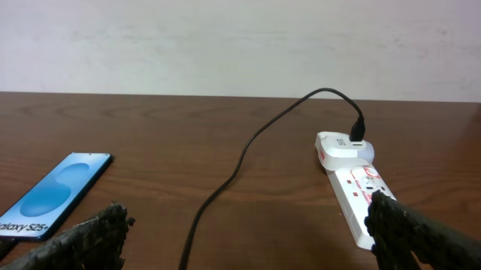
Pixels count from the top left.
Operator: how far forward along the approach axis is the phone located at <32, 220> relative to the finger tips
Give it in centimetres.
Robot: 14.1 centimetres
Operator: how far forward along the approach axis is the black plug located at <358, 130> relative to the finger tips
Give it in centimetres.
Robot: 23.1 centimetres
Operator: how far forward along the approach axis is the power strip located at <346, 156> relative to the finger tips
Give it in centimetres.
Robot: 21.0 centimetres
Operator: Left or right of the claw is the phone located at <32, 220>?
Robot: left
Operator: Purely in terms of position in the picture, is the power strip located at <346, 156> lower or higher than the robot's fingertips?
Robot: higher
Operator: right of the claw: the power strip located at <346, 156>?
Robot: yes
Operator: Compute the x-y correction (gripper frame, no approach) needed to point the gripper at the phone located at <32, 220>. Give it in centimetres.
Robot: 24.0 centimetres to the left, 13.7 centimetres down
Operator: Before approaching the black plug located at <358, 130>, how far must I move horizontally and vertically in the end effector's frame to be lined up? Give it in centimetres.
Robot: 16.0 centimetres to the right, 6.0 centimetres down
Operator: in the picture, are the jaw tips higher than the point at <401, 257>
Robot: yes
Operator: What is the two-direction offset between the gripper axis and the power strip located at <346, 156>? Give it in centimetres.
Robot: 14.3 centimetres to the right, 9.0 centimetres down
